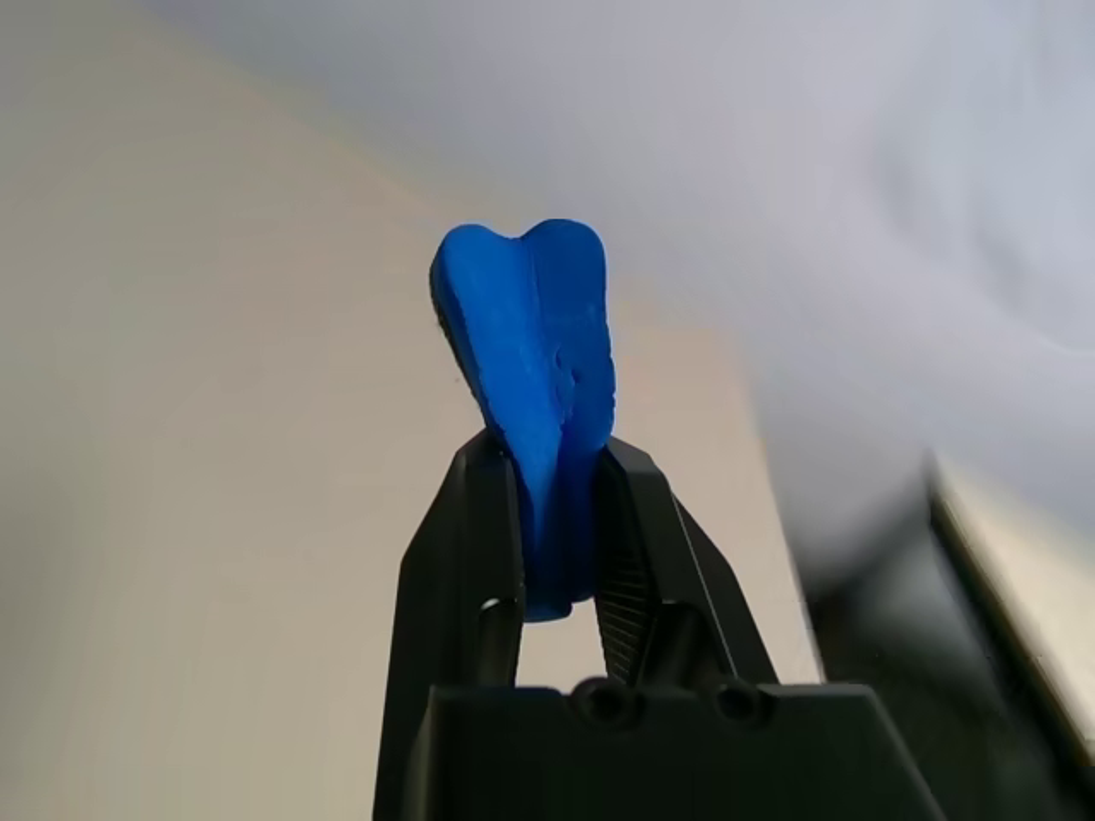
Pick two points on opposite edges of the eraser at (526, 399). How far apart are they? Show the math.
Physical size ≈ 7.0 cm
Opposite edges: (516, 238), (542, 620)
Size in the image = sqrt((542 - 516)^2 + (620 - 238)^2) = 383 px
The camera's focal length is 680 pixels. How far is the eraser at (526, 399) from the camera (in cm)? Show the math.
Distance = focal length * physical size / size in the image = 680 * 7.0 / 383 = 12.4 cm
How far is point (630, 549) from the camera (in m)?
0.10
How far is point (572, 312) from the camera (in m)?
0.13
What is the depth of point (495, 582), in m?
0.09
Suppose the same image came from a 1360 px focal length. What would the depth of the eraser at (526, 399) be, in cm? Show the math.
Distance = focal length * physical size / size in the image = 1360 * 7.0 / 383 = 24.9 cm
